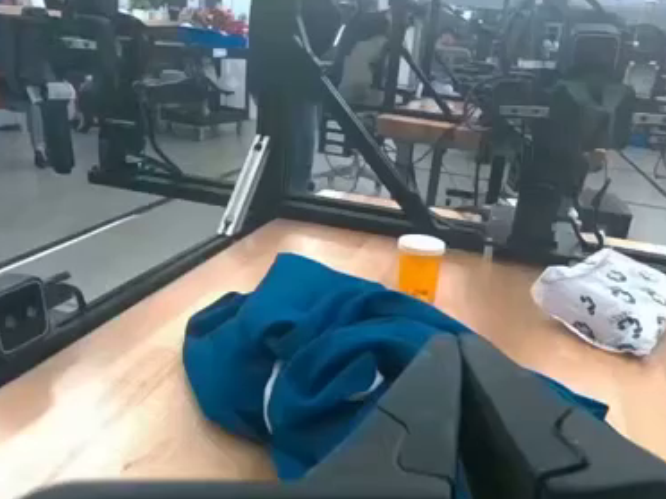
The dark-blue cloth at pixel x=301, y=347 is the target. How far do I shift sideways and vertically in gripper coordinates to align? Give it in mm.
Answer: You'd move 66 millimeters to the left and 96 millimeters down.
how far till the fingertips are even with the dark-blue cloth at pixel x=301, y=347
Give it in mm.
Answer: Looks like 185 millimeters.
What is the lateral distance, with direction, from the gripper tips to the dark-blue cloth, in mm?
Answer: It's 66 millimeters to the left.
